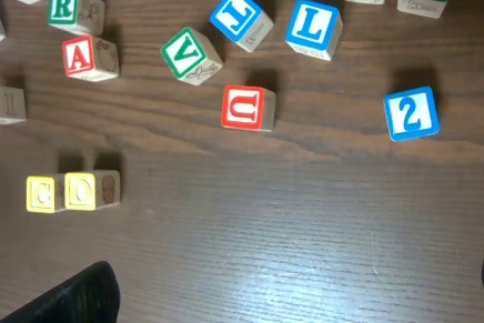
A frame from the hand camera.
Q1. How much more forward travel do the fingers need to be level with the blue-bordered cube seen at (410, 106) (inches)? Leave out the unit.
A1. 5.7

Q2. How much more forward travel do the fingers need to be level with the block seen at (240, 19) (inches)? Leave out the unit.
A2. 7.7

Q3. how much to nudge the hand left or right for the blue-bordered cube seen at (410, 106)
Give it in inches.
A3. 3.0 right

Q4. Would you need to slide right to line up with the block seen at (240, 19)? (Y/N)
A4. N.

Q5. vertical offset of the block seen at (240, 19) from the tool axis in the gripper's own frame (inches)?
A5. 1.9 up

